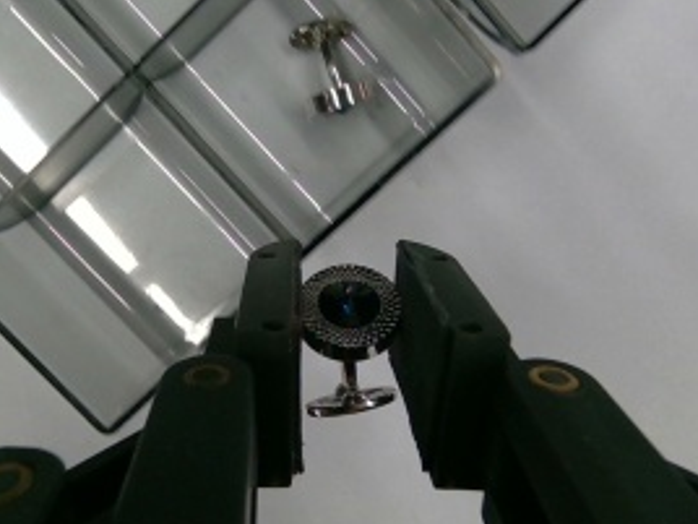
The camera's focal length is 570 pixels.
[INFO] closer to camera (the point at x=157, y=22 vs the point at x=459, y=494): point at x=157, y=22
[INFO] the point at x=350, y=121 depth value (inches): 6
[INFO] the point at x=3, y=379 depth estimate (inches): 7
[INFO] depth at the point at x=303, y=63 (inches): 6
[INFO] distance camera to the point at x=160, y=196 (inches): 6
